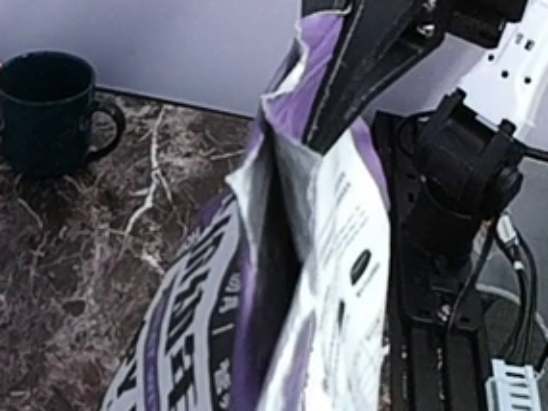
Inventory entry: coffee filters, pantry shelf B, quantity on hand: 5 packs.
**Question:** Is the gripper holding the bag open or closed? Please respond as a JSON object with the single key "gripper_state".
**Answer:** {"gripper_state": "closed"}

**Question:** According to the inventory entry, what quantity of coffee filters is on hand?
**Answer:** The inventory entry lists 5 packs of coffee filters on hand.

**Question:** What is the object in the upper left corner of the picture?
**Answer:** A dark mug

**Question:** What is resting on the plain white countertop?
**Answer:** The countertop is dark and marbled, not plain white; a mug rests on it.

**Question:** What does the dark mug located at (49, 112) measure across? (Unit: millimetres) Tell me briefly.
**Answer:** 98 mm, roughly.

